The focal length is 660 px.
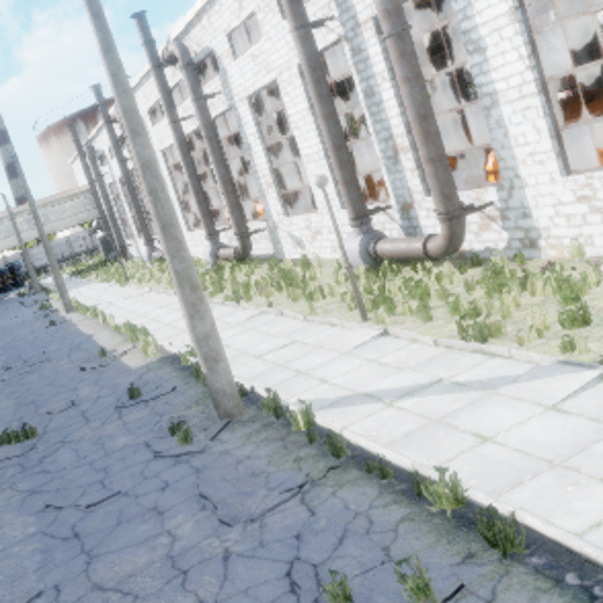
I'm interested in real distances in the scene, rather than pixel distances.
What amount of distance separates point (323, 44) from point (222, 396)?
13.2m

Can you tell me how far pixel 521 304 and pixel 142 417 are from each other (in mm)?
7692

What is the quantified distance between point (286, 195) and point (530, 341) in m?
17.7

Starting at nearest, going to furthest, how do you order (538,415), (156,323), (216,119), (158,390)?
(538,415) < (158,390) < (156,323) < (216,119)

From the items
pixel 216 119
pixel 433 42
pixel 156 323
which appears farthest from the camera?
pixel 433 42

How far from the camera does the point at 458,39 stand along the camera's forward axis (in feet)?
131

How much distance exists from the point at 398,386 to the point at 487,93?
8.23 meters

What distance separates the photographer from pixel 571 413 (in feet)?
29.4

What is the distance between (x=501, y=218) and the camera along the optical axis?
17.1 m

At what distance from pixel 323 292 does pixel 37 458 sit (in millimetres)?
9247

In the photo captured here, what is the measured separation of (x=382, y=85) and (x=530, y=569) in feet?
49.3

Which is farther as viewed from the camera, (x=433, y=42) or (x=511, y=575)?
(x=433, y=42)

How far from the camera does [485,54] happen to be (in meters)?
15.5

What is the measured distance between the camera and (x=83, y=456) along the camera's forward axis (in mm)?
11958

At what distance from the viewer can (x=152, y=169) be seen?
10856 mm

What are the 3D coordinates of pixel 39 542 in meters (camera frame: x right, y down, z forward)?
(-3.75, 3.44, 9.06)

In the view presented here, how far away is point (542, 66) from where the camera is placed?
580 inches

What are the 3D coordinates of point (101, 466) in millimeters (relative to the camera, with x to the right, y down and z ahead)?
(-3530, 2881, 11224)

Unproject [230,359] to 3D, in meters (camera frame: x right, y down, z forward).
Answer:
(-1.75, 1.35, 15.55)

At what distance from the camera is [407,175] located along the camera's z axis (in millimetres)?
19489

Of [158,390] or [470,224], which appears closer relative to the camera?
[158,390]

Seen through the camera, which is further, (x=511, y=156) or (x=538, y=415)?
(x=511, y=156)

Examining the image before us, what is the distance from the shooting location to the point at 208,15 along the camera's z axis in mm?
26211
